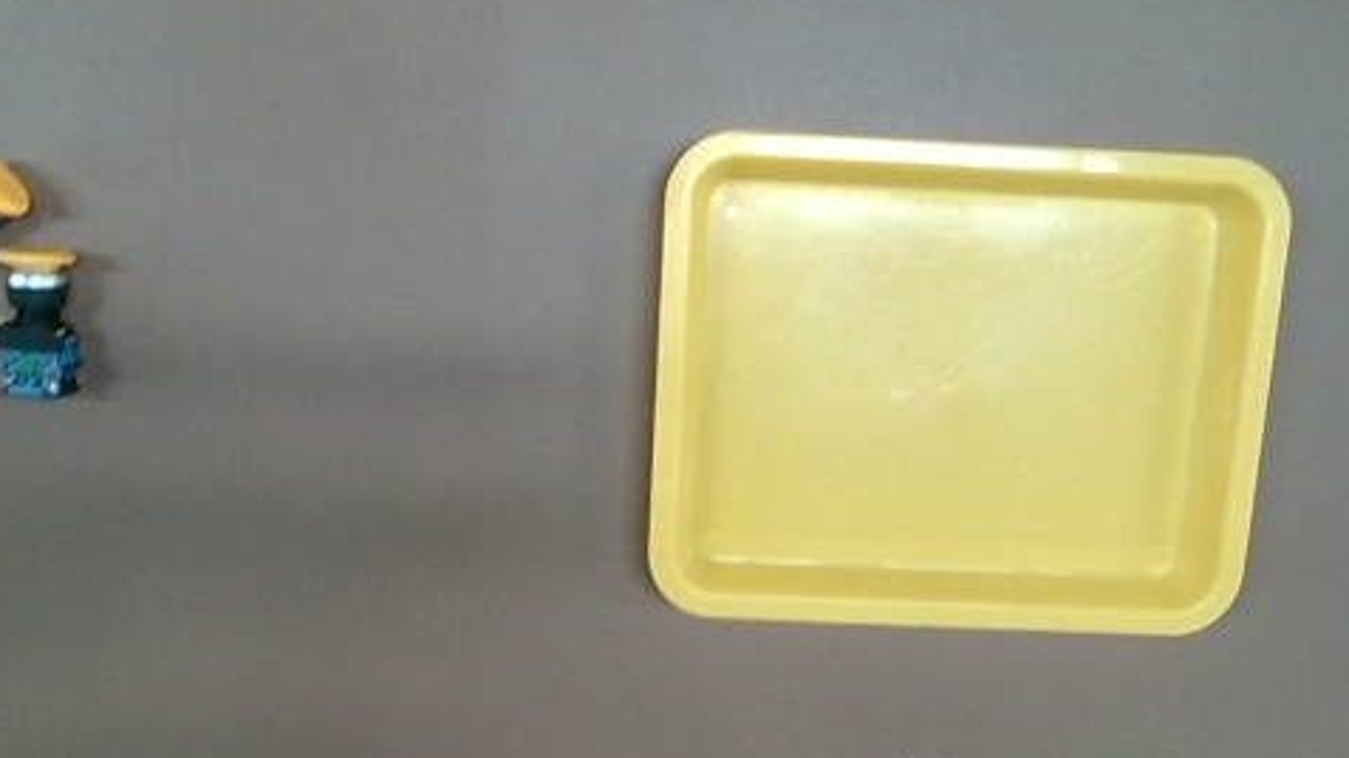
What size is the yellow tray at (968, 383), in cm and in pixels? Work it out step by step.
True size ≈ 33.3 cm
Edges: (656, 371), (1267, 402)
Apparent size = √((1267 − 656)² + (402 − 371)²) = 612 px
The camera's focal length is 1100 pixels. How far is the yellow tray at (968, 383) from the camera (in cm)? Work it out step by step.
Depth = focal length × true size ÷ apparent size = 1100 × 33.3 ÷ 612 = 59.9 cm
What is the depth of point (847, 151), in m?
0.571
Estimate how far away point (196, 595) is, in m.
0.628
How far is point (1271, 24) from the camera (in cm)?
58.0
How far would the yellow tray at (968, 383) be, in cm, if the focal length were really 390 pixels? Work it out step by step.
Depth = focal length × true size ÷ apparent size = 390 × 33.3 ÷ 612 = 21.2 cm
